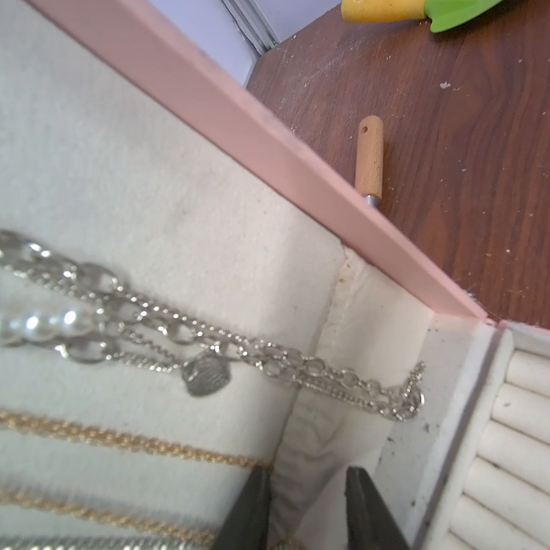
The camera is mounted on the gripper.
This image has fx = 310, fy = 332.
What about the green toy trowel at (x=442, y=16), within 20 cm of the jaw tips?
No.

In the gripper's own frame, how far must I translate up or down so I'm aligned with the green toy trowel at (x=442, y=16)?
Up 17.5 cm.

